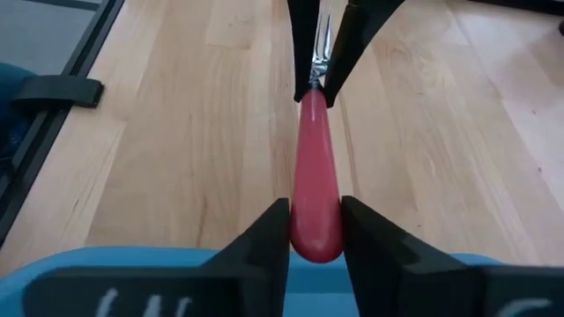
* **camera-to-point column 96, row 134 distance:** 21 cm
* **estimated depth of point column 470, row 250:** 21 cm
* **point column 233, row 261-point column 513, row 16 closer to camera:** point column 233, row 261
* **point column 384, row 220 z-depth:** 8 cm
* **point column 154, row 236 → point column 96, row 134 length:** 10 cm
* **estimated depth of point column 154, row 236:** 18 cm
